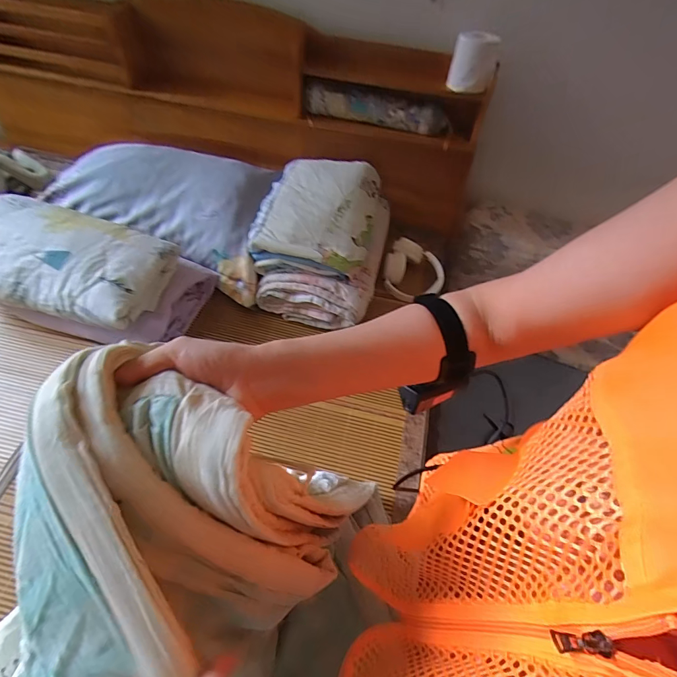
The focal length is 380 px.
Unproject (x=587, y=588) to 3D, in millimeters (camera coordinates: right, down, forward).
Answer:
(122, 123, 188)

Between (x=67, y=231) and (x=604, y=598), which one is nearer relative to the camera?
(x=604, y=598)

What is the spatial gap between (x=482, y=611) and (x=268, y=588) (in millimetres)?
176

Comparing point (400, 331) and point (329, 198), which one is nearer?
point (400, 331)

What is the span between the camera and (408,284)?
1.071 m

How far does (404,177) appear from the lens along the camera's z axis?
1121 mm

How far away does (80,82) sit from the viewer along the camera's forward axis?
109.0 centimetres

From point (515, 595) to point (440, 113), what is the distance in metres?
1.068

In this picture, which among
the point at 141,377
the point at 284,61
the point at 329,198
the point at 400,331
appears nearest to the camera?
the point at 141,377

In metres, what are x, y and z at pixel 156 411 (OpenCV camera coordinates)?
(-0.121, 0.048, 0.254)

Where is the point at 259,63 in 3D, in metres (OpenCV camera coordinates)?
(-0.226, -0.787, 1.096)

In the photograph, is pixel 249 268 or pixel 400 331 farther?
pixel 249 268

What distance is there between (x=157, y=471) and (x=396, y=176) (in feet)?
3.522

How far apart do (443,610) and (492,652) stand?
4.7 cm

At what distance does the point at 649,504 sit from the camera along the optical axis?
0.587ft

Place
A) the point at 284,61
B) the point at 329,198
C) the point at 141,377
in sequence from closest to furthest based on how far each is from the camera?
1. the point at 141,377
2. the point at 329,198
3. the point at 284,61

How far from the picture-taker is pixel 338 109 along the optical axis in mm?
1033

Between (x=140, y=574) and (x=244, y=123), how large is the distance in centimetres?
116.3

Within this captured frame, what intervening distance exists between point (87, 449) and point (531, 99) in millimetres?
1354

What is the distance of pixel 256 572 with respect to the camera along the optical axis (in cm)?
31.6

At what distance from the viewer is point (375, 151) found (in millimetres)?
1089

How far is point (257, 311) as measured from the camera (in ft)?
3.091

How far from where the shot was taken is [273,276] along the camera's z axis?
928 millimetres
